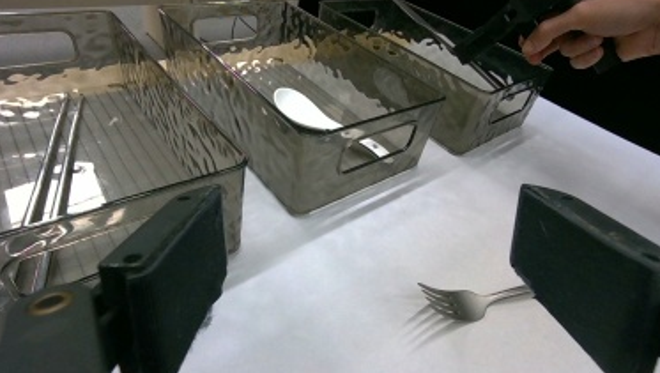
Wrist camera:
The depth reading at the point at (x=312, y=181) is 280 millimetres.
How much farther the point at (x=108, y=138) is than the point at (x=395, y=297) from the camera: 71 millimetres.
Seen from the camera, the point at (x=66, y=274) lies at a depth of 229 millimetres.
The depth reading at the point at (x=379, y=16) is 571 millimetres.
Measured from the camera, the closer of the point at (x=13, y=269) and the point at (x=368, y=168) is the point at (x=13, y=269).
